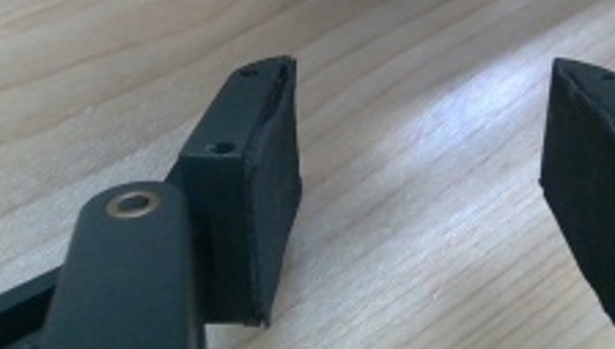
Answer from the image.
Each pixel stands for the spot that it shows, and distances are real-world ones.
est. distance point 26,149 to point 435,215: 0.085 metres
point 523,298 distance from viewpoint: 0.121 metres
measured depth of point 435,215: 0.128 metres
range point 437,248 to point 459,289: 0.009 metres
